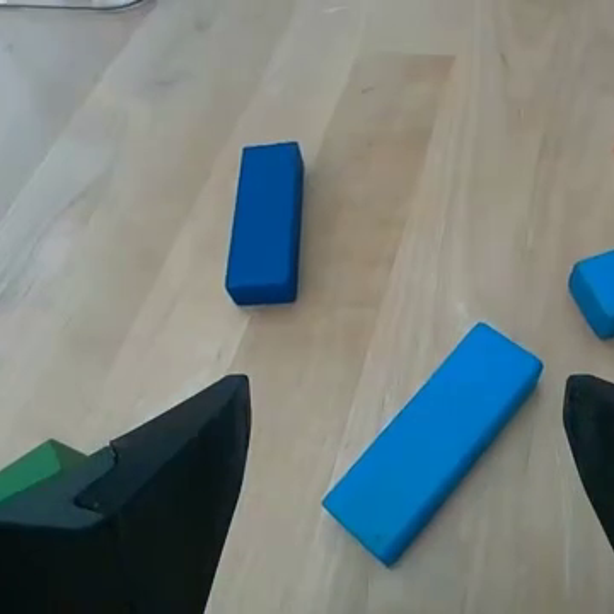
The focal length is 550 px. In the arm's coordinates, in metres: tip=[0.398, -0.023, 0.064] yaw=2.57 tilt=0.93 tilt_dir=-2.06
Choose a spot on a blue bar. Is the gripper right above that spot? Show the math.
Blue bar: pixel (434, 446)
Where the gripper would land: (409, 486)
Error right in the image ≈ 0.007 m
Error up in the image ≈ 0.011 m
Image right, in the arm's axes = (cos(yaw), sin(yaw)) = (cos(2.57), sin(2.57)) = (-0.841, 0.541)
Image up, in the arm's axes = (-sin(yaw), cos(yaw)) = (-0.541, -0.841)
Move = error right × image right + error up × image up = 0.007 × (-0.841, 0.541) + 0.011 × (-0.541, -0.841) = (-0.012, -0.005) m
Target = tip + move = (0.398, -0.023) + (-0.012, -0.005) = (0.386, -0.028) m
Length of the move = √((-0.012)² + (-0.005)²) = 0.013 m
Lined up (within 0.02 m)? 0.013 < 0.02, so yes
